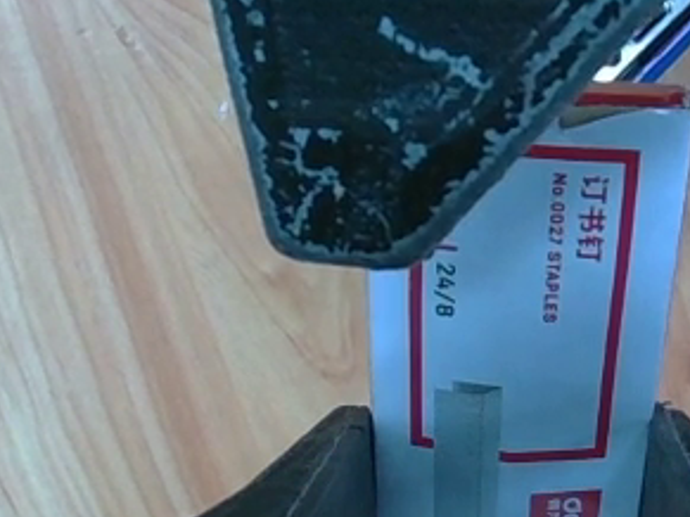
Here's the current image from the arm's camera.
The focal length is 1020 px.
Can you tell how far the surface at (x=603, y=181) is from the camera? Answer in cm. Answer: 11.6 cm
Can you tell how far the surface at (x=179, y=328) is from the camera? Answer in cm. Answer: 26.0 cm
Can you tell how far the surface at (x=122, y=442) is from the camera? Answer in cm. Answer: 26.0 cm
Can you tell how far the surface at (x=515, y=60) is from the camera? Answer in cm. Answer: 6.4 cm
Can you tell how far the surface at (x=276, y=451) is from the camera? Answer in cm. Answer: 26.5 cm
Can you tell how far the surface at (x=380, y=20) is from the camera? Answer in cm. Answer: 6.6 cm
